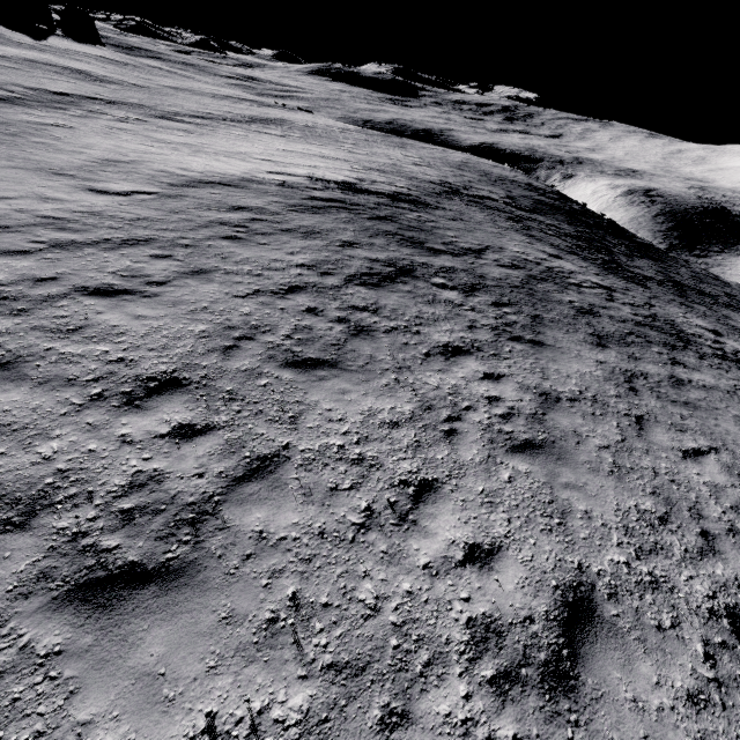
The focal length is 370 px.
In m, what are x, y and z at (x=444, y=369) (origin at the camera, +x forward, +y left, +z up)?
(7.66, -1.54, 0.01)

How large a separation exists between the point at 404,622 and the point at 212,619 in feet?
6.10

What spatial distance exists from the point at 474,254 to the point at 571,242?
11.9 metres

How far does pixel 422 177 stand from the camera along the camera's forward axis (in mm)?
24781

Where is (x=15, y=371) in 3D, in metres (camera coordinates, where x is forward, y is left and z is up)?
(5.29, 5.07, -0.02)

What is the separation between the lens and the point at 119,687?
9.80 feet

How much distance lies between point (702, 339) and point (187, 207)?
20.2 meters

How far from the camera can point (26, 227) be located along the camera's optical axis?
873cm

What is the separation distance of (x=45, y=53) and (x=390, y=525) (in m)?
57.8

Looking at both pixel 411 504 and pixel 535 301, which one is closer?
pixel 411 504

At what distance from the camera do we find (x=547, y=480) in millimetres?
5742

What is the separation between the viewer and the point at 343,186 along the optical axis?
18.1 m

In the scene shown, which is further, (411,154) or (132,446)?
(411,154)

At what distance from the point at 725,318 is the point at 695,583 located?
23477 millimetres

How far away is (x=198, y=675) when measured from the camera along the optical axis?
313 centimetres

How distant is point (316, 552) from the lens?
412cm

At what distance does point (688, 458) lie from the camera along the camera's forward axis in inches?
286

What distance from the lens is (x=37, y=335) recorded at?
5.96 m

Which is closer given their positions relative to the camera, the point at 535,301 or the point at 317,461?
the point at 317,461

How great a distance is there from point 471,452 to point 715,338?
56.5ft

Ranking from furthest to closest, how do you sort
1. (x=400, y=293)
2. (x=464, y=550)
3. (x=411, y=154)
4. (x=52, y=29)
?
(x=52, y=29) → (x=411, y=154) → (x=400, y=293) → (x=464, y=550)

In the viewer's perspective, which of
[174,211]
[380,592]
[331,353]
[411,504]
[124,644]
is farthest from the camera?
[174,211]

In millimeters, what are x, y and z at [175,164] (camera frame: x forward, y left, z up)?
(15586, 8207, 8645)
